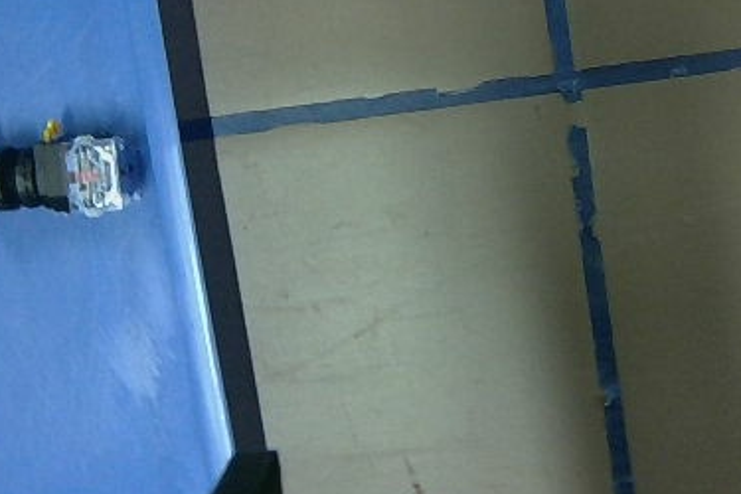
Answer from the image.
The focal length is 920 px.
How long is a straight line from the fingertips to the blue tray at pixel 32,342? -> 0.373 meters
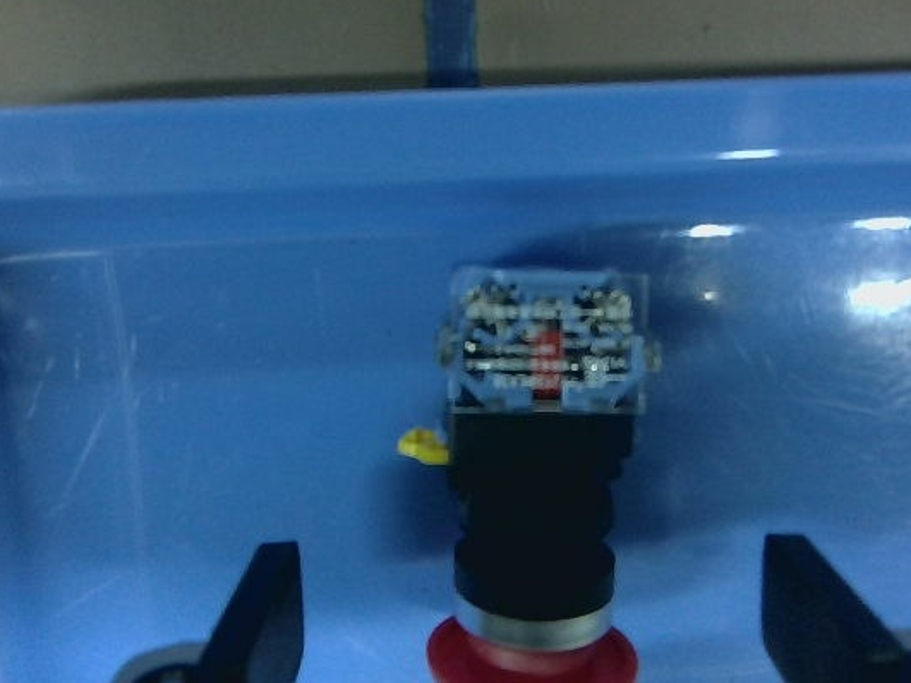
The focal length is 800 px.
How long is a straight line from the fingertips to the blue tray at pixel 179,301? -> 0.086 meters
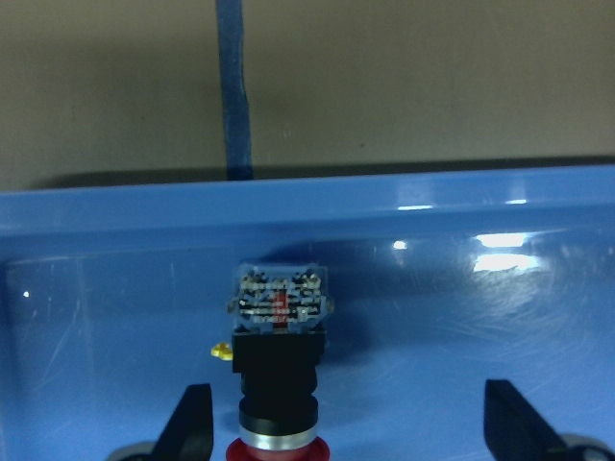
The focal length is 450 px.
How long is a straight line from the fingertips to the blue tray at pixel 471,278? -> 0.073 meters
